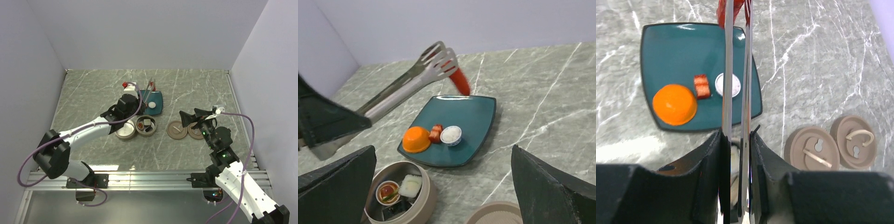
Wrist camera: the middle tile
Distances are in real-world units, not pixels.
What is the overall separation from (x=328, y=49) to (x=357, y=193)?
900 mm

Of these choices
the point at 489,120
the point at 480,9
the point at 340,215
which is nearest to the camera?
the point at 340,215

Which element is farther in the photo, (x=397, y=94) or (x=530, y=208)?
(x=397, y=94)

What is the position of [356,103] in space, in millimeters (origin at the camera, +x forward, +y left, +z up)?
(752, 286, 24)

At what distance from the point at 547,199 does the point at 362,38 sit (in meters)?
0.906

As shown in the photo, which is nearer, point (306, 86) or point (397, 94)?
point (306, 86)

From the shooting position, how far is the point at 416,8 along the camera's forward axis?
0.689m

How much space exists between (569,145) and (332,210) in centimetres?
37.5

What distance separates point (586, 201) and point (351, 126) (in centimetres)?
30.4

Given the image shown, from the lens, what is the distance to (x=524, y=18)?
57.7 centimetres

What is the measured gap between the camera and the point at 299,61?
799mm

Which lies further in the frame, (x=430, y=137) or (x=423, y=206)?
(x=430, y=137)

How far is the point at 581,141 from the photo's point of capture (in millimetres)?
376

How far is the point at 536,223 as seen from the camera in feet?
0.332

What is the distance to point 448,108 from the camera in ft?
1.771

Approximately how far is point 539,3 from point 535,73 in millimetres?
158

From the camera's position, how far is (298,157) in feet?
2.164

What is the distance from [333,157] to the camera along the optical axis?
0.598 meters

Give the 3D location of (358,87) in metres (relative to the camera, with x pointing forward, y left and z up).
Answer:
(0.835, 0.309, 0.086)

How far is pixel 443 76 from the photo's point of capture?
406 millimetres

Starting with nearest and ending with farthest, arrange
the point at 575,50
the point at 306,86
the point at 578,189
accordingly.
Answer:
the point at 578,189, the point at 306,86, the point at 575,50

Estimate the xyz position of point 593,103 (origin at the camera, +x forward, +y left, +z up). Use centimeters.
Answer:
(42.0, -26.2, 1.5)

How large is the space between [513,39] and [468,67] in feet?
0.453
